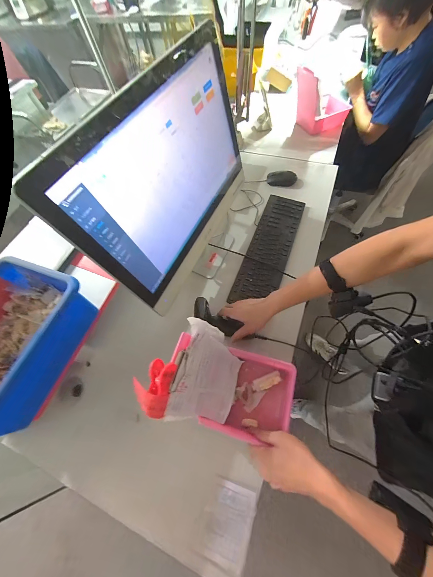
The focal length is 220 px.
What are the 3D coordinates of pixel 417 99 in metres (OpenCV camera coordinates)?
(0.918, -0.862, 0.997)

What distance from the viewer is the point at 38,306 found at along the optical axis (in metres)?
0.457

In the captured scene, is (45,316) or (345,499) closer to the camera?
(345,499)

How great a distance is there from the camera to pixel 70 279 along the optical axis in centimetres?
39.7

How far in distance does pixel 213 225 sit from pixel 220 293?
231 mm

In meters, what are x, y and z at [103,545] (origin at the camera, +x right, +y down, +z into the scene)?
(-0.623, 1.418, 1.202)

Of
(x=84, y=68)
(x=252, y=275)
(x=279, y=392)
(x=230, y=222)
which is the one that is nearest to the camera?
(x=279, y=392)

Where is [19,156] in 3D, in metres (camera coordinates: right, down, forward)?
(-1.460, -0.979, 1.617)

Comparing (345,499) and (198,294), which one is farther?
(198,294)

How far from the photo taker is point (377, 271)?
0.366 metres

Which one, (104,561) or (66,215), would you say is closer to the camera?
(66,215)

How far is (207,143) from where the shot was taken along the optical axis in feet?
1.837

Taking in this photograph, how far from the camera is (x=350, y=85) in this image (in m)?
1.000

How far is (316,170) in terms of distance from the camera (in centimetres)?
85.4

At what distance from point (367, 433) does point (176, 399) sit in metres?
0.499

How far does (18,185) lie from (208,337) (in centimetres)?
35.2

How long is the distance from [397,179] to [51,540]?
271.0 cm

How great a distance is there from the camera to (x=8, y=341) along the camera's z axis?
0.414 metres

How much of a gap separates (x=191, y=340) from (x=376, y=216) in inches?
56.40

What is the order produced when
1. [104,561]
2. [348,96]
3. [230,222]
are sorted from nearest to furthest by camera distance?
[230,222] < [348,96] < [104,561]

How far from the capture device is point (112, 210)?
371mm

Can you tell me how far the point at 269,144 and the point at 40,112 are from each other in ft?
6.536

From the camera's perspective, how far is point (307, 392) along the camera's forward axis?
1.161 metres
